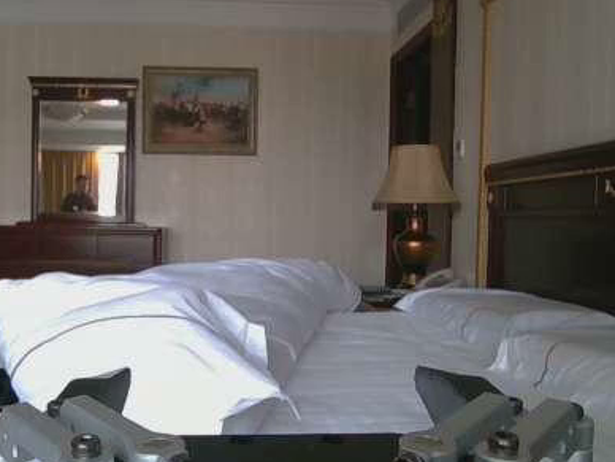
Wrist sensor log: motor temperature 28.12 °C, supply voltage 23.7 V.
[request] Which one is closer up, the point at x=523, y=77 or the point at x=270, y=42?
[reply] The point at x=523, y=77
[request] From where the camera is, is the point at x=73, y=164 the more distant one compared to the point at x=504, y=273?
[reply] Yes
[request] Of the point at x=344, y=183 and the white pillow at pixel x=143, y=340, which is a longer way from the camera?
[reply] The point at x=344, y=183
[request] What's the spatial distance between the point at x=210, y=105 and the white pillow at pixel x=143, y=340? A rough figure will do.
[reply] 3.5m
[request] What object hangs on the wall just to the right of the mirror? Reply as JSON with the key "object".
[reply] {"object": "framed painting"}
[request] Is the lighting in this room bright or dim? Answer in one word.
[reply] Dim
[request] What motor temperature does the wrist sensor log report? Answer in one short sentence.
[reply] The motor temperature is 28.12 °C.
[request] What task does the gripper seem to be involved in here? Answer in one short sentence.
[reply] It seems to be handling or tidying the bedding on a bed.
